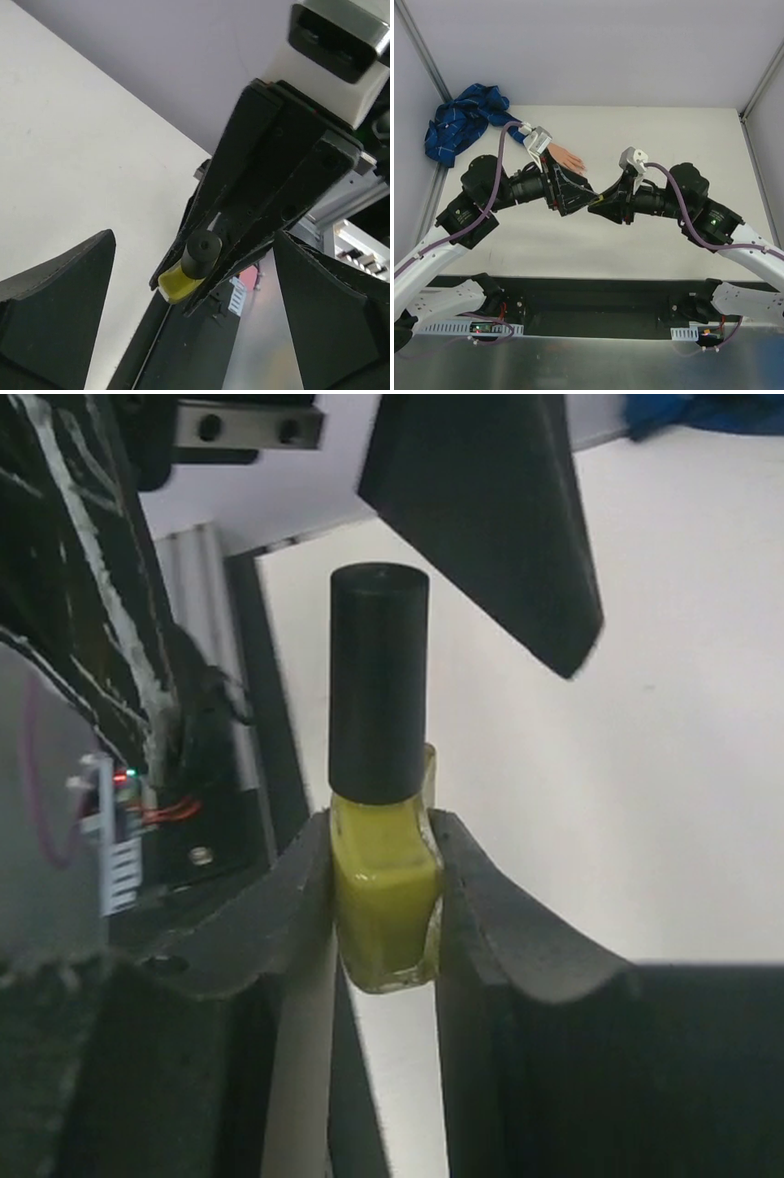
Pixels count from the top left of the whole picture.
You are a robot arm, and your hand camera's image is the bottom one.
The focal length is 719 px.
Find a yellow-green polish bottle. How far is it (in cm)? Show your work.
Position in the image: (385, 893)
Opposite edges: (371, 562), (393, 990)
Size in pixels = sqrt((393 - 371)**2 + (990 - 562)**2) = 429 px
Physical size ~ 7.0 cm
Distance from the camera = focal length * physical size / size in pixels = 719 * 7.0 / 429 = 11.7 cm
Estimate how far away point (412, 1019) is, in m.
0.441
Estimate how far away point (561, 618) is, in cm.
13.8
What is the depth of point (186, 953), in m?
0.080
